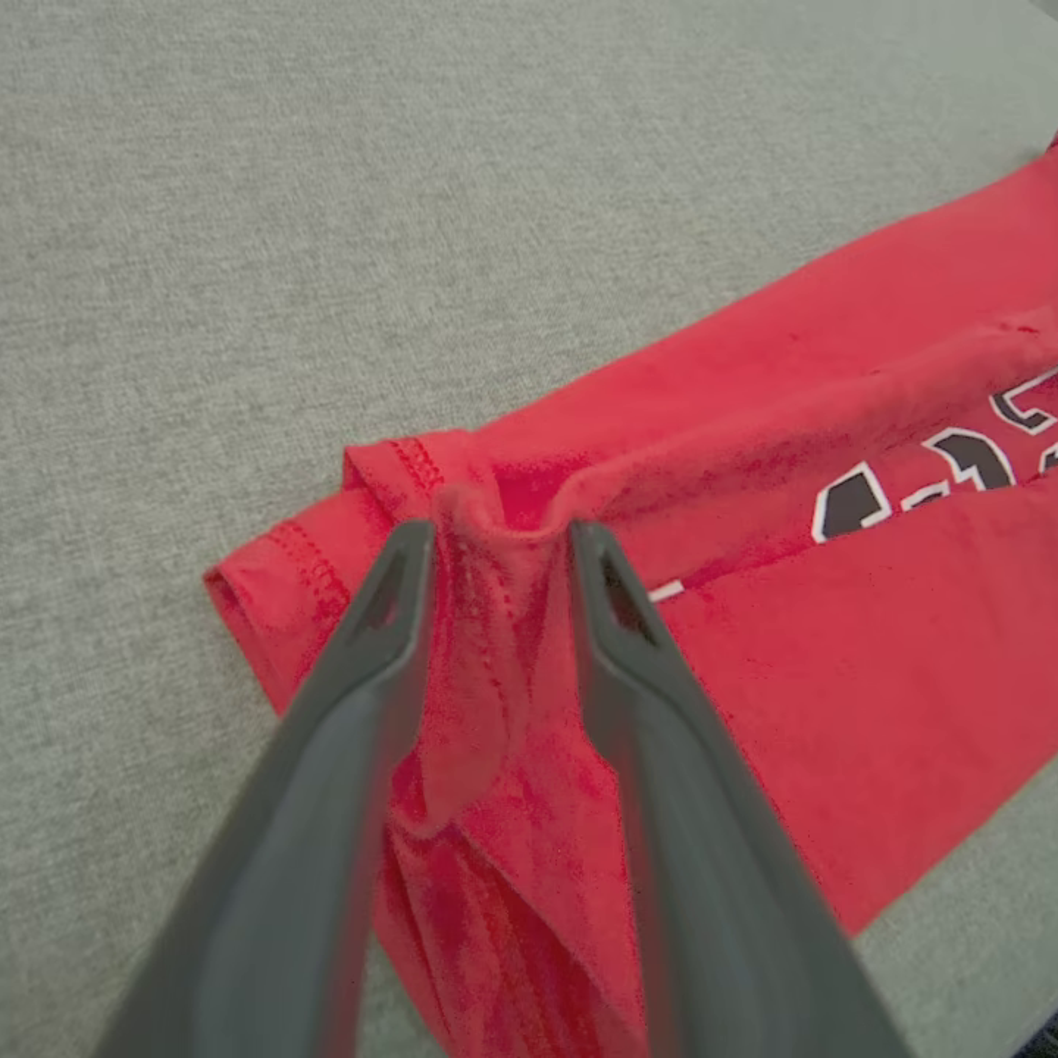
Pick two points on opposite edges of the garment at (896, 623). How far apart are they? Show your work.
Physical span ≈ 15.4 cm
Endpoints: (738, 301), (990, 812)
Span in pixels = sqrt((990 - 738)^2 + (812 - 301)^2) = 570 px
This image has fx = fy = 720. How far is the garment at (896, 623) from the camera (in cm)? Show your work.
Depth = focal length * physical span / span in pixels = 720 * 15.4 / 570 = 19.5 cm
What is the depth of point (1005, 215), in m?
0.268
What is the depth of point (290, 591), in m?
0.137
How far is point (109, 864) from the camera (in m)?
0.122
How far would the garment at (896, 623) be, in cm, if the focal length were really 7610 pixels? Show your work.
Depth = focal length * physical span / span in pixels = 7610 * 15.4 / 570 = 205.6 cm
